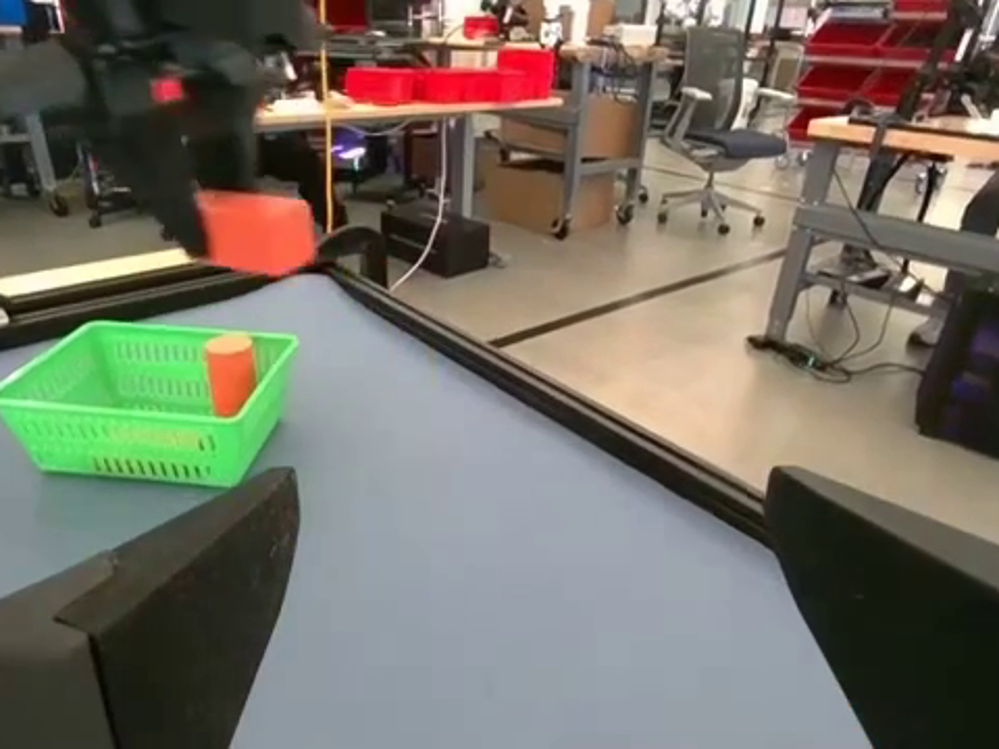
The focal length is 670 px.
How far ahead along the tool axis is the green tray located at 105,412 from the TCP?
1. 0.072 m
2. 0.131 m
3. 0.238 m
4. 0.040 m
3
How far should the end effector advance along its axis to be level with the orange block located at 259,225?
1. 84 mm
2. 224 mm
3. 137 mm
2
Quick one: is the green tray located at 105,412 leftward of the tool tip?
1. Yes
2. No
1
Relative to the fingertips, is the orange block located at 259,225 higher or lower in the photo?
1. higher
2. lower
1
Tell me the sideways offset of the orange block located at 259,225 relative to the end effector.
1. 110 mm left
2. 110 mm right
1
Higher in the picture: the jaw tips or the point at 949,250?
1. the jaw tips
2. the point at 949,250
2
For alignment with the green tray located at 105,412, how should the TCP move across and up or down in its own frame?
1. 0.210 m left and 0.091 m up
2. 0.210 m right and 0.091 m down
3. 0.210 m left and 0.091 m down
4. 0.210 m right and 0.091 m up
3
